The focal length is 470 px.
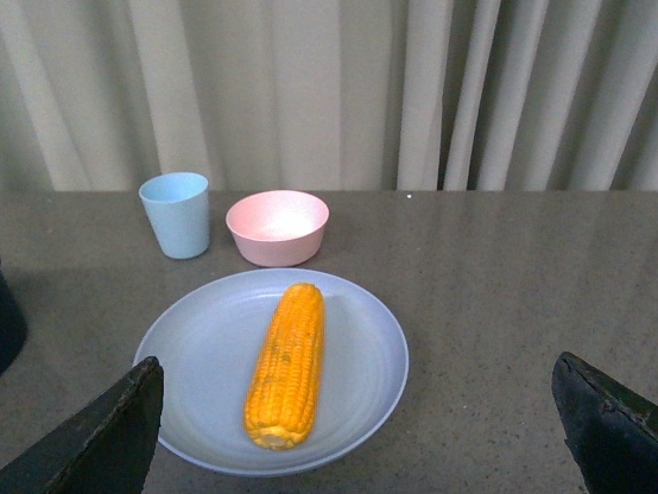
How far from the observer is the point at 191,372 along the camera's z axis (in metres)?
0.40

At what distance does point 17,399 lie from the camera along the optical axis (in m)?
0.38

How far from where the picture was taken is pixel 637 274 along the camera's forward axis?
53.7 centimetres

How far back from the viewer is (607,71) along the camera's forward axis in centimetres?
64.7

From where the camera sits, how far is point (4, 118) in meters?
0.69

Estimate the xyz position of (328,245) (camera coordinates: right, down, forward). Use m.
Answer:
(-0.001, -0.002, 0.590)

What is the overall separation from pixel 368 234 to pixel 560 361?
0.52m

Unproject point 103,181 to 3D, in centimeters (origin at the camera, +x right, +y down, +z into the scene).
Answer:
(-34.6, -10.1, 71.9)

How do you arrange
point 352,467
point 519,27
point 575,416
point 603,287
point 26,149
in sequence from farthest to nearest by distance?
1. point 26,149
2. point 519,27
3. point 603,287
4. point 352,467
5. point 575,416

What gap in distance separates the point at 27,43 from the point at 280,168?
363 millimetres

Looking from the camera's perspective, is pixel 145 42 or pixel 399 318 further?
pixel 145 42

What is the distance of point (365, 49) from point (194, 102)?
0.780 ft

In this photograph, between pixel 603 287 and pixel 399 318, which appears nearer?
pixel 399 318

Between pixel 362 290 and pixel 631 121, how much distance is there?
47.1 centimetres

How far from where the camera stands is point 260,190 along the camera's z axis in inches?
29.24

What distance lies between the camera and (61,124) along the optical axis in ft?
2.20

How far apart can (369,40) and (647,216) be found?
0.45 metres

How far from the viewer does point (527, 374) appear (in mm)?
407

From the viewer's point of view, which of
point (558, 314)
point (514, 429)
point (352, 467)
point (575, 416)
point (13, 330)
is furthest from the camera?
point (558, 314)

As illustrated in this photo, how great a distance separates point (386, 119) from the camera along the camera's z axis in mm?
674

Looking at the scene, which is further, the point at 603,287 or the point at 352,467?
the point at 603,287

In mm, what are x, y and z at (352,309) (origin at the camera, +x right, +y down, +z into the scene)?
(22, 61, 458)

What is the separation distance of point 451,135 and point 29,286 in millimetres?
573
